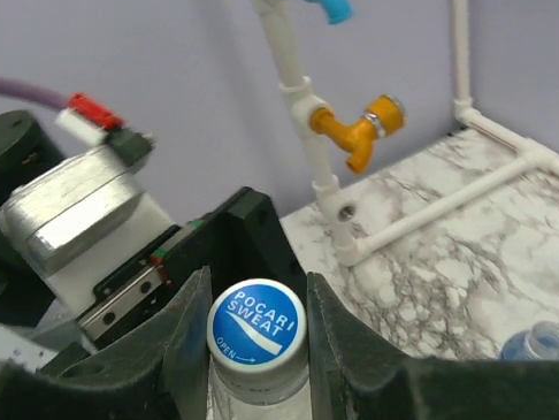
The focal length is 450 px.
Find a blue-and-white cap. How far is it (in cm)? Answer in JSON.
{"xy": [258, 323], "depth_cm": 12.0}
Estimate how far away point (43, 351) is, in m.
0.52
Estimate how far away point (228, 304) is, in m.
0.12
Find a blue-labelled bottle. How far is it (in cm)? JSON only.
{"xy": [546, 342], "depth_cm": 35.2}
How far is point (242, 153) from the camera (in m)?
0.77
